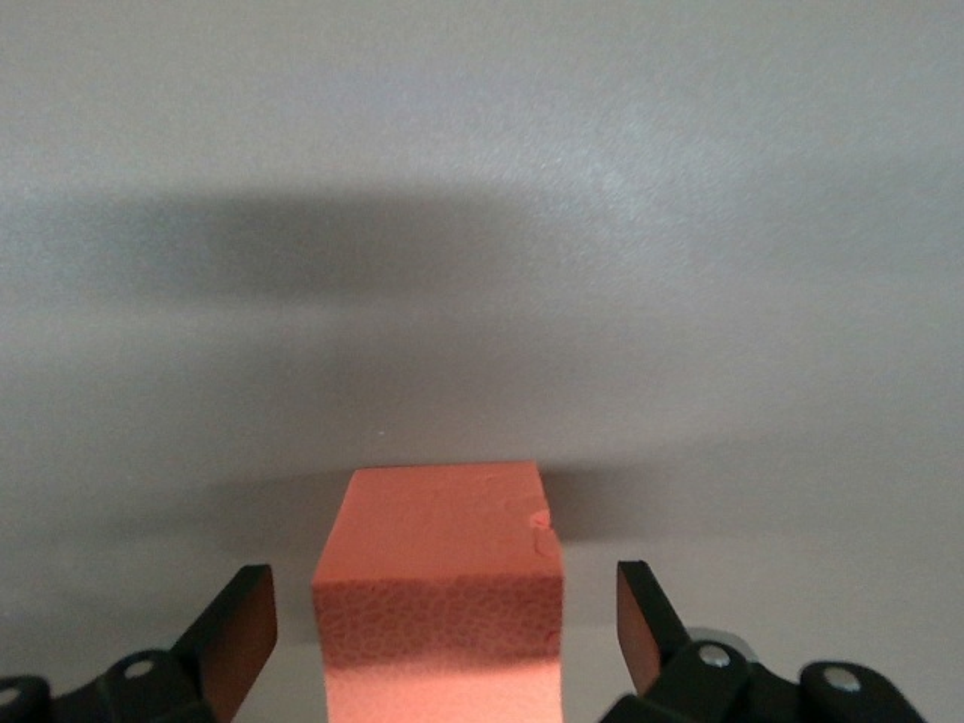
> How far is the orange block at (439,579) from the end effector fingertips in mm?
about 34 mm
